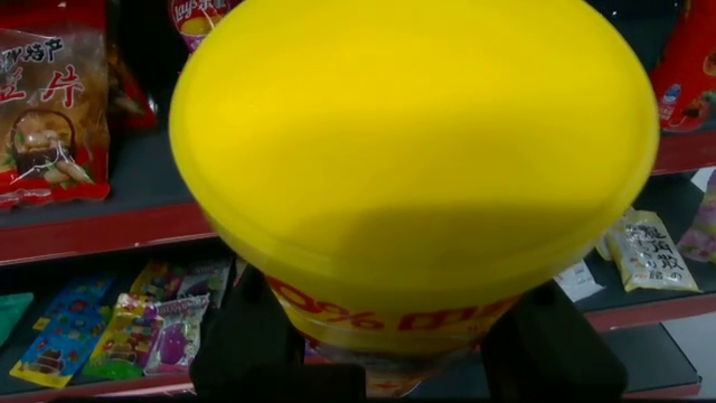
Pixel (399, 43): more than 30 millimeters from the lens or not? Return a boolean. true
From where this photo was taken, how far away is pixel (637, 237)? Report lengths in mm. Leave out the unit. 756
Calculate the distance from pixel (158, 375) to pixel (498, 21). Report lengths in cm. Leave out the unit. 79.0
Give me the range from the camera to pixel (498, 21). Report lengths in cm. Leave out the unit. 6.5
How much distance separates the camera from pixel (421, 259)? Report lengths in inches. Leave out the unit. 1.9
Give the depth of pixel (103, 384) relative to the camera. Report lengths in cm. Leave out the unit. 68.8
